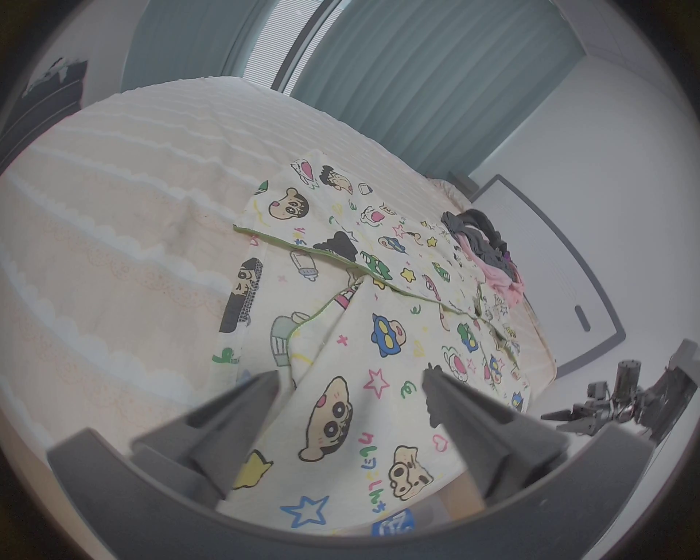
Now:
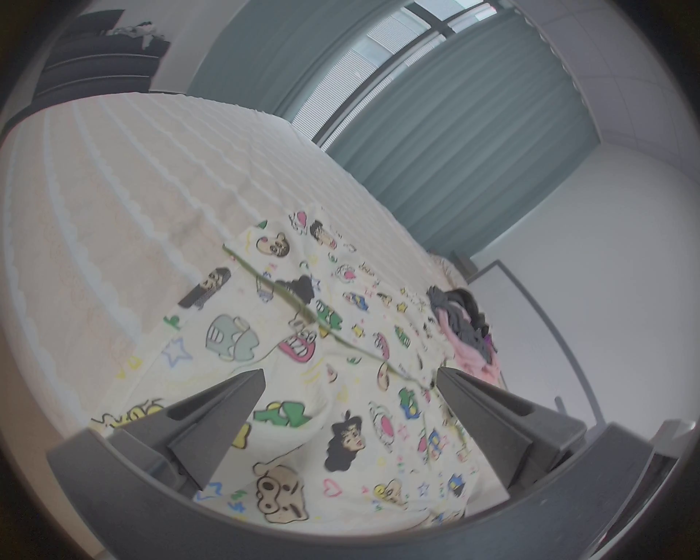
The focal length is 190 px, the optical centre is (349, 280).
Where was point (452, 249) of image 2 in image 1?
[448, 170]
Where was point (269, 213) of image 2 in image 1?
[266, 174]
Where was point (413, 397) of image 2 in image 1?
[469, 330]
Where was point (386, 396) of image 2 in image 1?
[451, 336]
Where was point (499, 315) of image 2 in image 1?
[510, 229]
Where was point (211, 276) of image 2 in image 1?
[241, 276]
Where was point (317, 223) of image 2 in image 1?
[327, 168]
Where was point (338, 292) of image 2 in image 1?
[374, 239]
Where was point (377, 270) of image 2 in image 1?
[394, 208]
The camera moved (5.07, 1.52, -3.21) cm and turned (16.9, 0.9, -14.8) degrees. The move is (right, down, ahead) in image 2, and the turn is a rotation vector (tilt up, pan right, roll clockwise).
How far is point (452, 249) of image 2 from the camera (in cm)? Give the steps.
In image 1: (448, 170)
Lens distortion: too large to triangulate
Depth by eye ≈ 177.1 cm
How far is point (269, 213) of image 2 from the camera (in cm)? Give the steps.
In image 1: (266, 174)
Lens distortion: too large to triangulate
Depth by eye ≈ 29.9 cm
